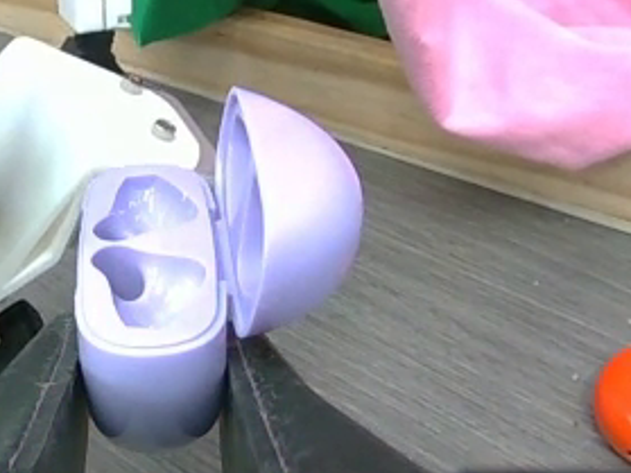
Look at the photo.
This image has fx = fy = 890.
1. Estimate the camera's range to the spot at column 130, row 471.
Approximately 30.6 cm.
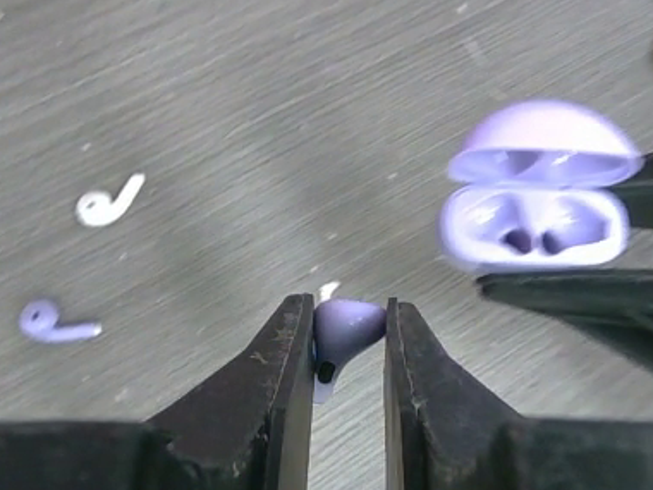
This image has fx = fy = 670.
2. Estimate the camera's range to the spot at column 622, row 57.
Approximately 38.1 cm.
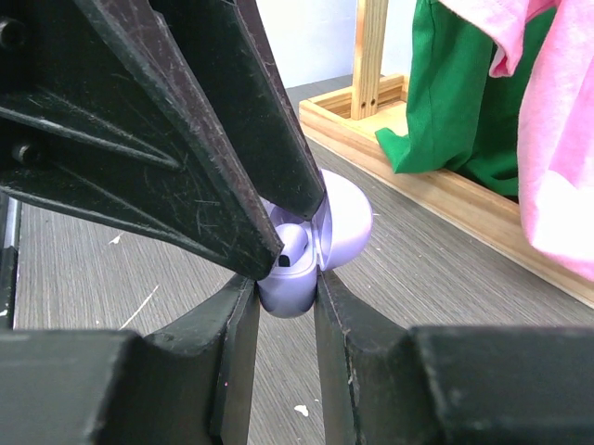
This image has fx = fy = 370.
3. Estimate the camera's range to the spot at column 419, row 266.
Approximately 36.3 cm.
